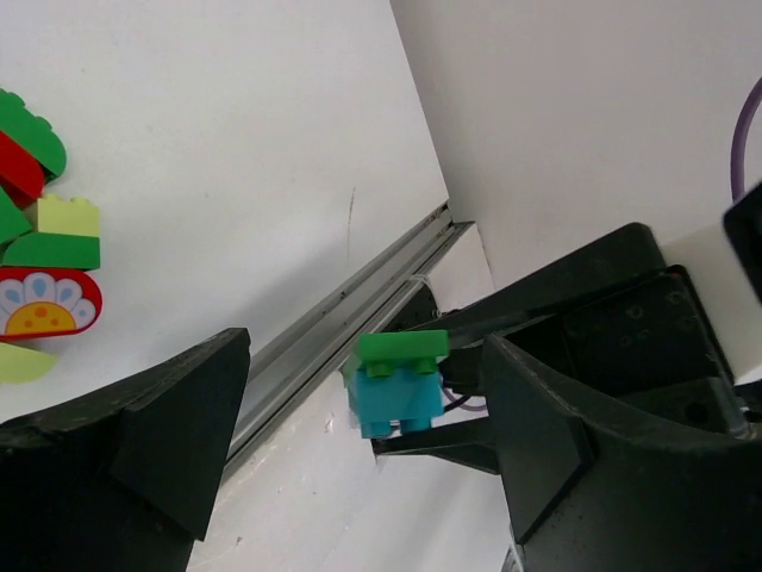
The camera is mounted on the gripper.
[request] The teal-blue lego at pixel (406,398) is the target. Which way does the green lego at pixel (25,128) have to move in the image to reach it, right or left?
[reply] right
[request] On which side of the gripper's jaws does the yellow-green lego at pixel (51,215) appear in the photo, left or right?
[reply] left
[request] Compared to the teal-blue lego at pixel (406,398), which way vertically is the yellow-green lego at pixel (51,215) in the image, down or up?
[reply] up
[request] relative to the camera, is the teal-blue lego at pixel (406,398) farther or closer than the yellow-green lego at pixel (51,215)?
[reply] closer
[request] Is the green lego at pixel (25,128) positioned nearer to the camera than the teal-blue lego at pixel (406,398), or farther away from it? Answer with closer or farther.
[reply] farther
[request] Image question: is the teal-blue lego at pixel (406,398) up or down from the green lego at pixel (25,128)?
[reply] down
